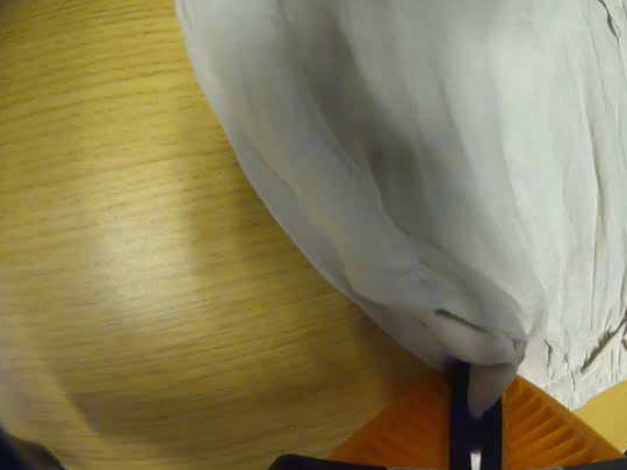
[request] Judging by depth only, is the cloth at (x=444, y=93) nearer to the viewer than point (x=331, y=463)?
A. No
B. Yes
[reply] A.
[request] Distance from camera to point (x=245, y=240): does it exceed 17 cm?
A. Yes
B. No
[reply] B.
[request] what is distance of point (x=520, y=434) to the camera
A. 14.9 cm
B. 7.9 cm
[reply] B.
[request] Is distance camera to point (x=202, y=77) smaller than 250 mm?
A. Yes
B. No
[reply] A.
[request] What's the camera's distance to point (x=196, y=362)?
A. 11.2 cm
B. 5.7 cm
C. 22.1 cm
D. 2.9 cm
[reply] A.
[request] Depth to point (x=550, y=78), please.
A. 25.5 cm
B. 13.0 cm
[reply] B.
